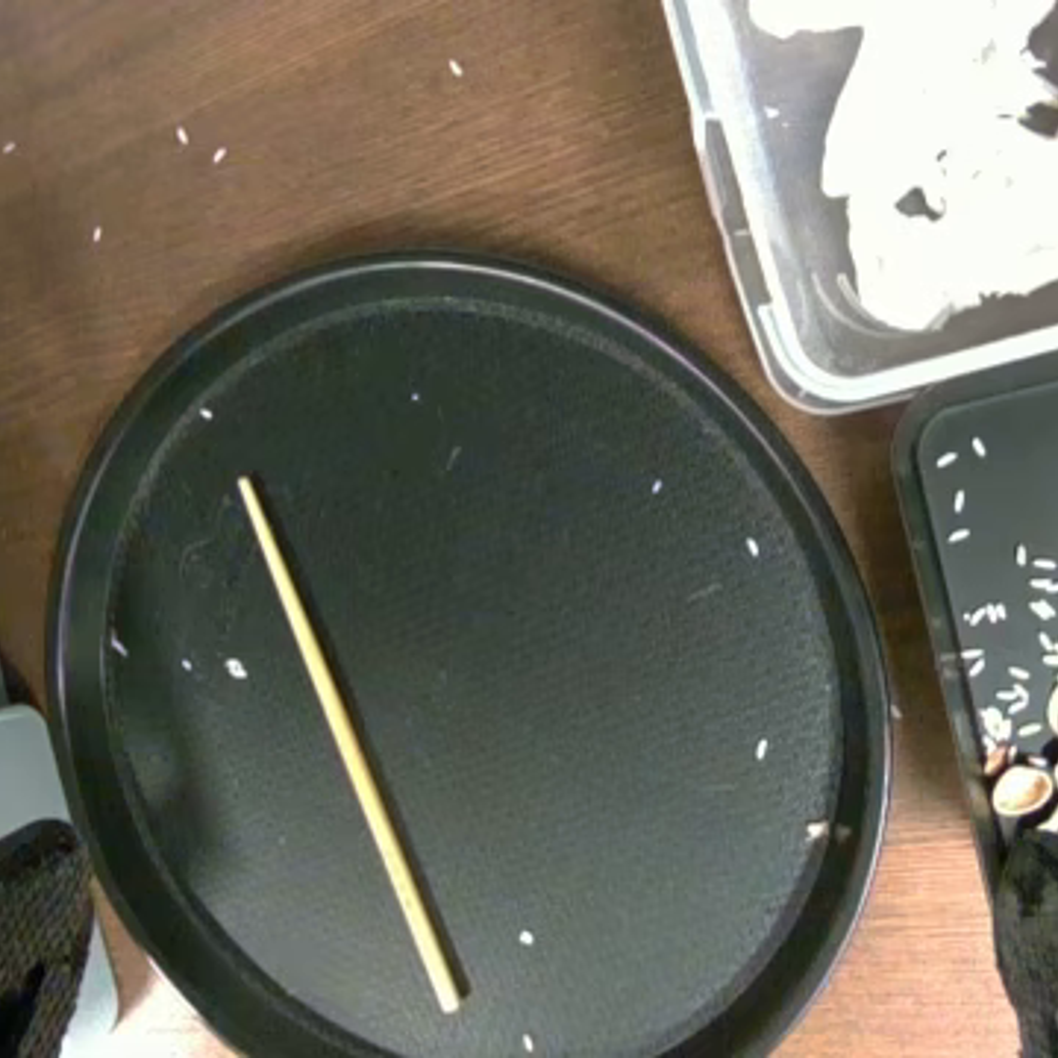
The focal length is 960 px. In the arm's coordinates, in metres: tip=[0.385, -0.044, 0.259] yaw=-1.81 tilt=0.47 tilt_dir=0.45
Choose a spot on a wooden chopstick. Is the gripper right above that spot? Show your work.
Wooden chopstick: pixel (418, 924)
Spot straight below the gripper: (767, 576)
Gap right in the image ≈ -0.142 m
Gap up in the image ≈ -0.154 m
Image right, in the arm's axes = (cos(yaw), sin(yaw)) = (cos(-1.81), sin(-1.81)) = (-0.237, -0.972)
Image up, in the arm's axes = (-sin(yaw), cos(yaw)) = (0.972, -0.237)
Move = gap right × image right + gap up × image up = -0.142 × (-0.237, -0.972) + (-0.154) × (0.972, -0.237) = (-0.116, 0.175) m
New position = tip + move = (0.385, -0.044) + (-0.116, 0.175) = (0.269, 0.131) m
Length of the move = √((-0.116)² + 0.175²) = 0.210 m
Lined up (within 0.02 m)? 0.210 ≥ 0.02, so no
